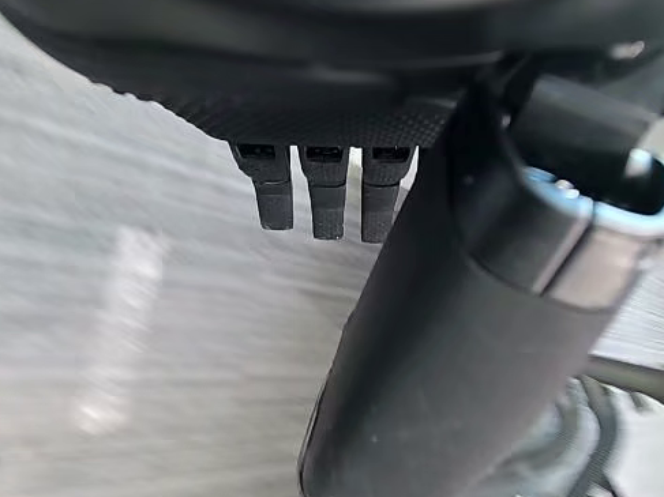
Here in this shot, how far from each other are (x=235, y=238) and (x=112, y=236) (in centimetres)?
17.6

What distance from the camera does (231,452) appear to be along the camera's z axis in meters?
0.689

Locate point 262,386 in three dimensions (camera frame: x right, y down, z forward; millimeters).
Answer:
(-124, 245, 721)

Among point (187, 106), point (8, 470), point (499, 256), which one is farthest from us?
point (8, 470)

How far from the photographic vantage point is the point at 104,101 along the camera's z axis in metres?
0.575

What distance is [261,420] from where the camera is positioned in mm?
721

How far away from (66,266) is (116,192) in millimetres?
117

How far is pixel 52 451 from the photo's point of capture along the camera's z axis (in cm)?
54.6

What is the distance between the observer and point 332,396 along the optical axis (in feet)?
0.228

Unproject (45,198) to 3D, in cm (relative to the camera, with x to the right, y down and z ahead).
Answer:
(-36.4, -6.4, 54.0)

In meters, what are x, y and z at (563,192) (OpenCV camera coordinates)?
(0.025, -0.006, 0.042)

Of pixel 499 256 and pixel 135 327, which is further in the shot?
pixel 135 327

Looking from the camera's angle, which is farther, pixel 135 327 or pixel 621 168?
pixel 135 327

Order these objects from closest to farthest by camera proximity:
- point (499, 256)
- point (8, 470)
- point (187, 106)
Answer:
1. point (499, 256)
2. point (187, 106)
3. point (8, 470)

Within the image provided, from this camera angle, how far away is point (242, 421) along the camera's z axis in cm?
69.9

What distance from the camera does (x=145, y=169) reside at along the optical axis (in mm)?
606

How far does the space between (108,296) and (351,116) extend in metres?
0.611

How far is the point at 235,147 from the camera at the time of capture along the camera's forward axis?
107 mm

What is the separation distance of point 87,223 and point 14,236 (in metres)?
0.079

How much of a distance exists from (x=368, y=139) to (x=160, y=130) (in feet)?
2.024

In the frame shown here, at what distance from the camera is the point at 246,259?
2.295ft

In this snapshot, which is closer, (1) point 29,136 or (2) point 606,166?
(2) point 606,166

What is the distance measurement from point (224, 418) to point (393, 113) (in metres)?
0.716
